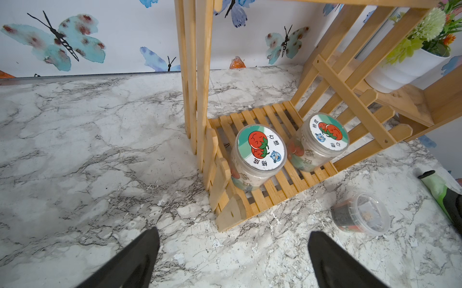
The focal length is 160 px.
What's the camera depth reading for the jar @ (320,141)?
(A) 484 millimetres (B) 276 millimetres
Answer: B
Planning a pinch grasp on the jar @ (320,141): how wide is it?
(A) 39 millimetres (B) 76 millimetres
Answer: B
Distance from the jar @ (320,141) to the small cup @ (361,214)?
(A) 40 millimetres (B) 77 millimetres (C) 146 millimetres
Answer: C
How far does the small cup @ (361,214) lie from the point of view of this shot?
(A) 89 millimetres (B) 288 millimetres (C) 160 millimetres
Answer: B
